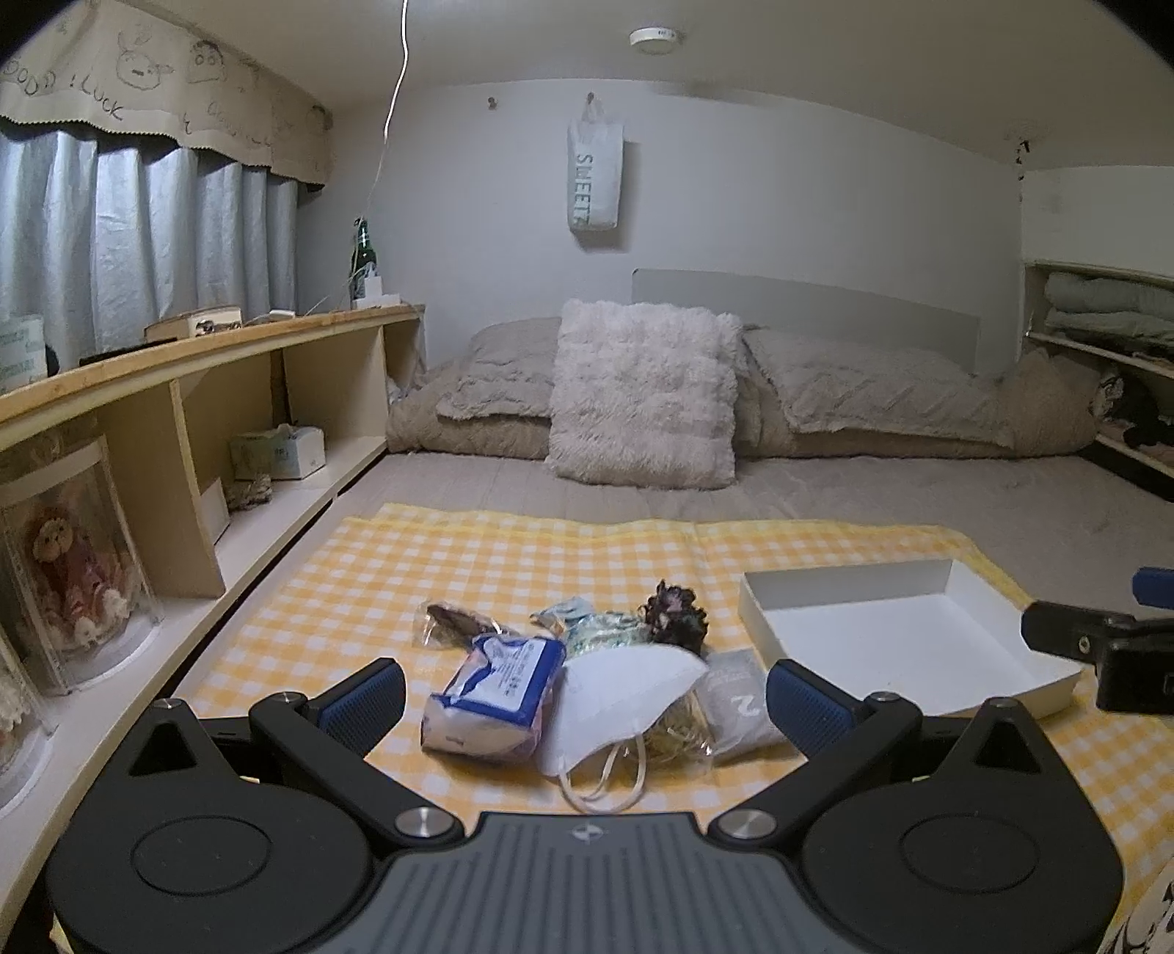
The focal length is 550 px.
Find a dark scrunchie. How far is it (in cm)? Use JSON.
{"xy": [676, 624], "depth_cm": 51.5}
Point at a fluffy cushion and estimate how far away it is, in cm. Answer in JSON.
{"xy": [646, 392], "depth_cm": 97.6}
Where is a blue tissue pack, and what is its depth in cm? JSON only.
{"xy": [496, 694], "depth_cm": 37.5}
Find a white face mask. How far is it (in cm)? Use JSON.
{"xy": [624, 690], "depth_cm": 41.4}
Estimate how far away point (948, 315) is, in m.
1.362
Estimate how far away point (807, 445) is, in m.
1.145
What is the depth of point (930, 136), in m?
1.104
